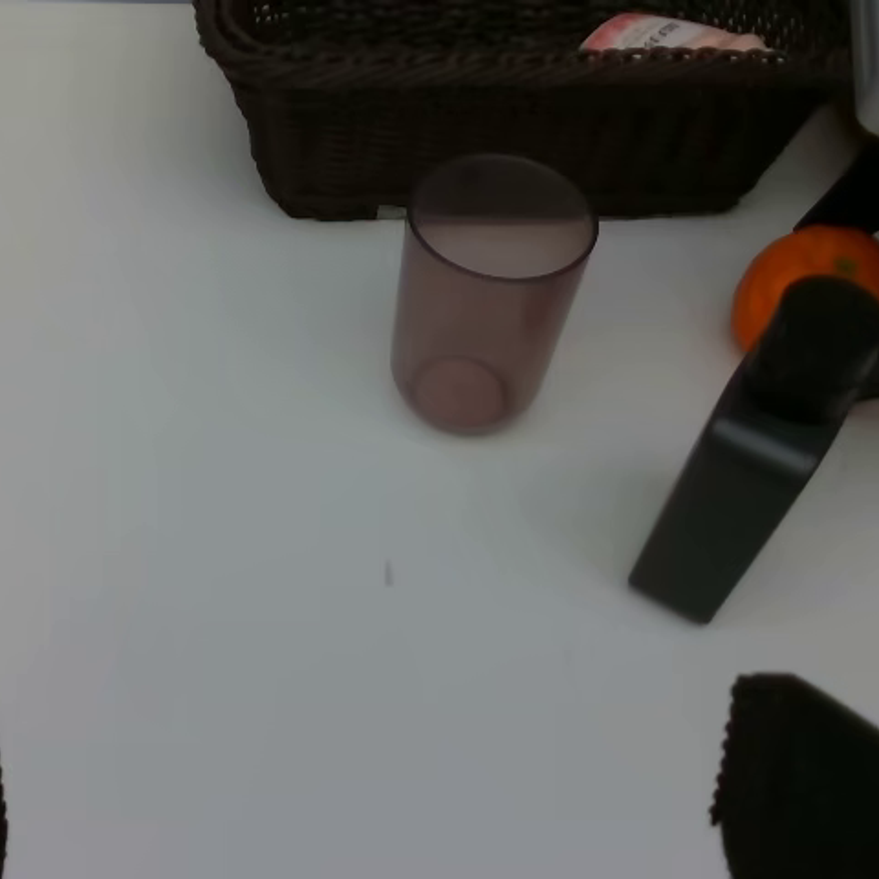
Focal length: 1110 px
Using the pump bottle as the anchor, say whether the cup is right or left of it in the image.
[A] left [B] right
A
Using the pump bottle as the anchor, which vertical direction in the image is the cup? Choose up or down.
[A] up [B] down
A
